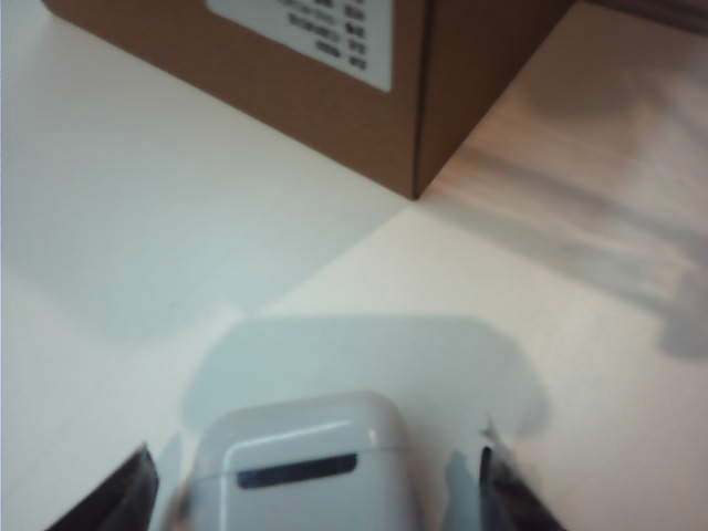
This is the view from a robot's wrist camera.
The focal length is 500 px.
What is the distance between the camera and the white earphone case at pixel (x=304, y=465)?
4.5 inches
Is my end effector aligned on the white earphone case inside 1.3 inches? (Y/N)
Y
